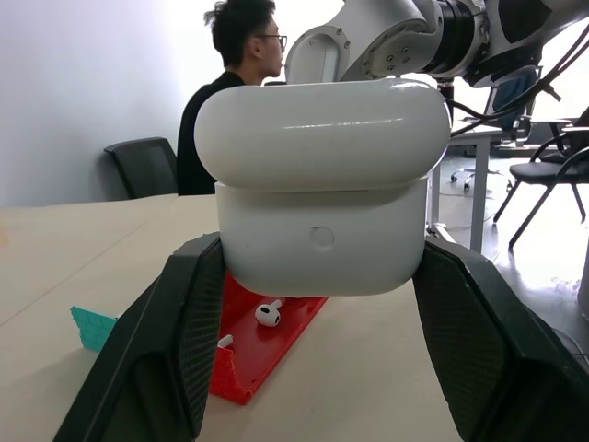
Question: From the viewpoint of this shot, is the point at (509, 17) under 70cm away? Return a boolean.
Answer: True

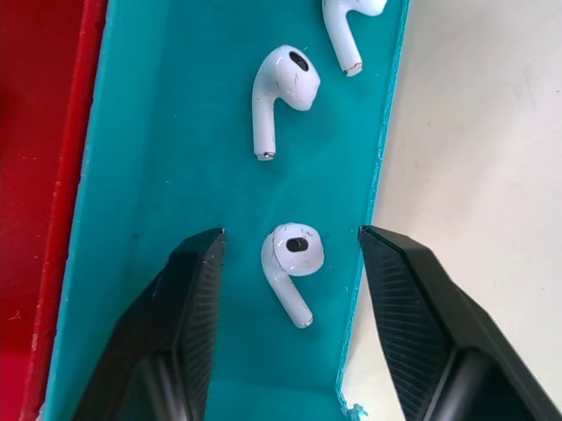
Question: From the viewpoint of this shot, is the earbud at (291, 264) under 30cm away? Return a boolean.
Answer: True

